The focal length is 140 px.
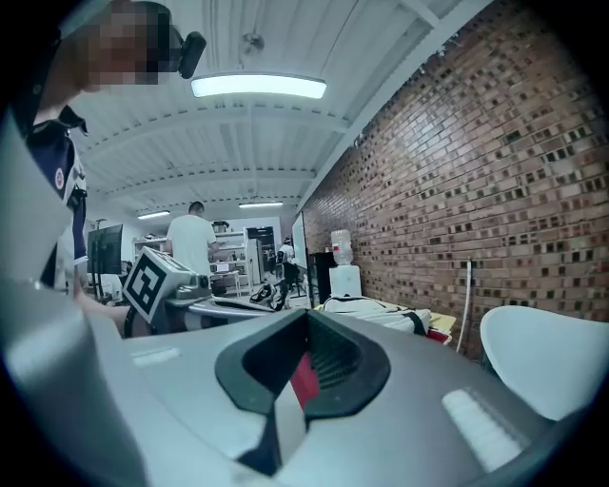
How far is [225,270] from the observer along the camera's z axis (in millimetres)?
3503

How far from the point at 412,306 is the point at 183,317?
1.53 metres

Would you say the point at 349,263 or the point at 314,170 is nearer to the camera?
the point at 349,263

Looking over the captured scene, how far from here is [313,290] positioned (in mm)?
2444

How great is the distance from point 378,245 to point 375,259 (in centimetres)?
16.4

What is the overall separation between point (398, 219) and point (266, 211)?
13.558 ft

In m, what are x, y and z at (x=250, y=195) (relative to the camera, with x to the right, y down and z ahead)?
(-1.695, -1.311, 4.014)

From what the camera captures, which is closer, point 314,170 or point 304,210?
point 314,170

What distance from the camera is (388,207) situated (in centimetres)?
129.1

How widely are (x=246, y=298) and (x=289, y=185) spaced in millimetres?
3235

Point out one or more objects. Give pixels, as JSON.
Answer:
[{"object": "person", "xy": [191, 246]}]

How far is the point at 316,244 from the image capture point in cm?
335.8

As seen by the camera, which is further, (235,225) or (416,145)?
(235,225)

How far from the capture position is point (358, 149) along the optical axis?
158.7 centimetres

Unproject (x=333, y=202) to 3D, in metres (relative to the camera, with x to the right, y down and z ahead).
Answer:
(0.442, -0.635, 2.377)

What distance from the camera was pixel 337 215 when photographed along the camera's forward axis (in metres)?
2.30

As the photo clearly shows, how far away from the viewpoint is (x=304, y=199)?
3.92 m

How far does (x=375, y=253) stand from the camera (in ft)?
5.03
